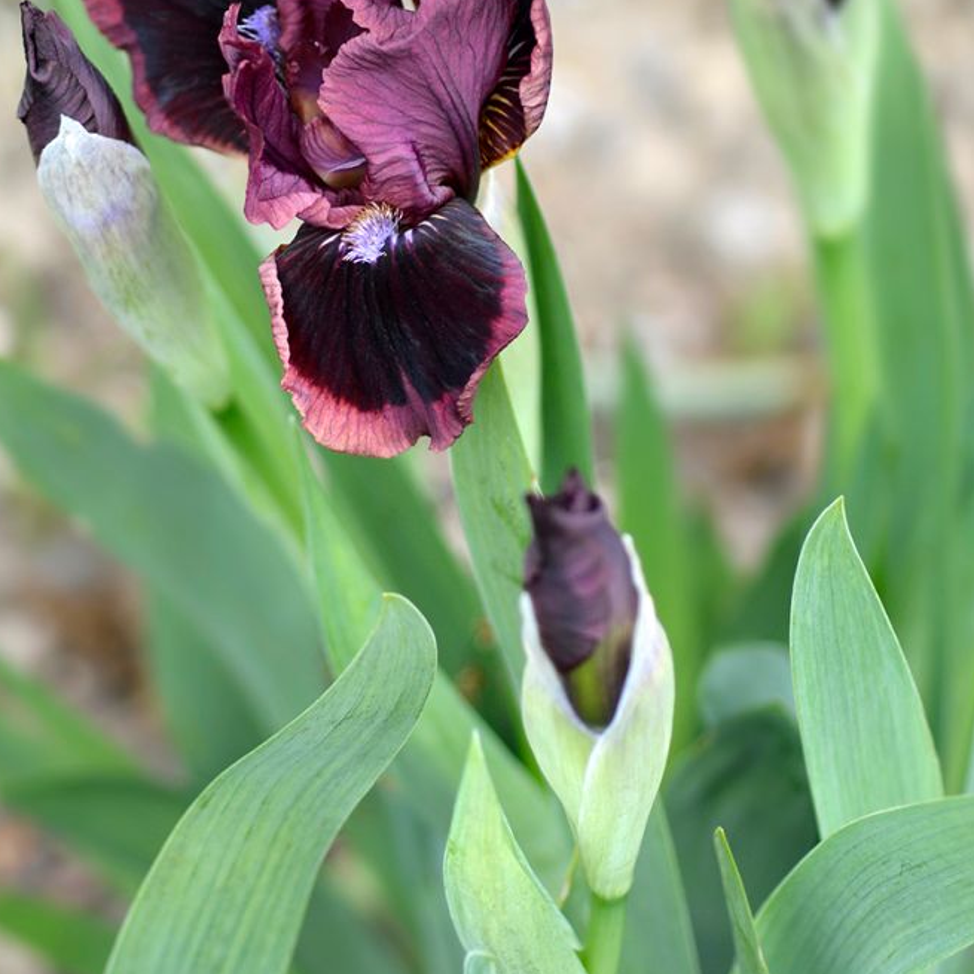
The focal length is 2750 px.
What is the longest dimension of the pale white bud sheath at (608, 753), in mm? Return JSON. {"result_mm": 41}
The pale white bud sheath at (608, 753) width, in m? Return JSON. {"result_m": 0.015}
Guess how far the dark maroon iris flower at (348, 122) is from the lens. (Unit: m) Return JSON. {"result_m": 0.308}
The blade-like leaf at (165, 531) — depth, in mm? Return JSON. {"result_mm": 389}
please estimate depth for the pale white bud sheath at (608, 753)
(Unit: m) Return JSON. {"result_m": 0.307}
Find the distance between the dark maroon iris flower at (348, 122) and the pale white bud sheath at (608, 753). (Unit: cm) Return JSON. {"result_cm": 7.6}
